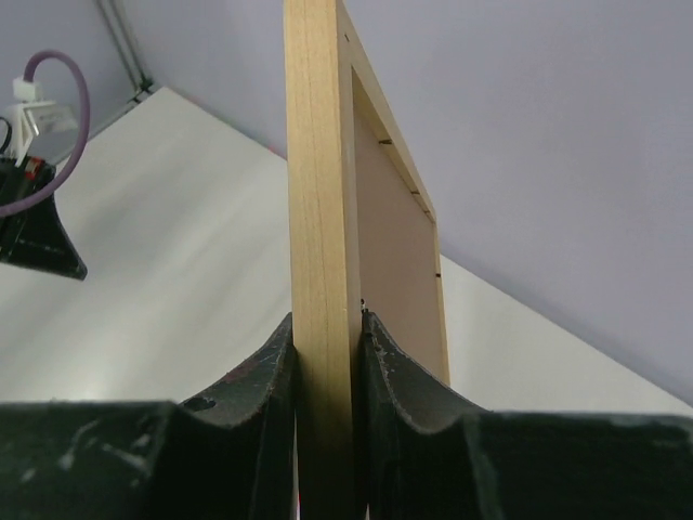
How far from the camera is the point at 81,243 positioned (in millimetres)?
629

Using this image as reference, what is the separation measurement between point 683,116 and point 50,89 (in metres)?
0.858

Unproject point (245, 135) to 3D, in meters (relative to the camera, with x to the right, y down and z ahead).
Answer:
(-0.181, -0.229, 0.760)

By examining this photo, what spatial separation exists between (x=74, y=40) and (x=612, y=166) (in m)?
0.797

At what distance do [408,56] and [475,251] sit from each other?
0.992ft

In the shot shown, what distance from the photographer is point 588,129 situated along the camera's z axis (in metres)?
0.406

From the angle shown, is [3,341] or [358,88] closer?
[358,88]

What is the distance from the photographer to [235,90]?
0.687m

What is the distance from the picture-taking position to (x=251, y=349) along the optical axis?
1.900ft

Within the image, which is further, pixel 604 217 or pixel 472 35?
pixel 604 217

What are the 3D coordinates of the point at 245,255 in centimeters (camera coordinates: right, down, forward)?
(-15.3, -1.3, 64.3)

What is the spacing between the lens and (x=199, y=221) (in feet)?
2.174

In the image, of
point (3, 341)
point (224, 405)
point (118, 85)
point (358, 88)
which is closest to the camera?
point (224, 405)

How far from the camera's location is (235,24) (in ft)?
1.893

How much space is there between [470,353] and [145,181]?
576 millimetres

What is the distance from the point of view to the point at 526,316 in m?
0.641

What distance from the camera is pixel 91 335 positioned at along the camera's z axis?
1.866 ft
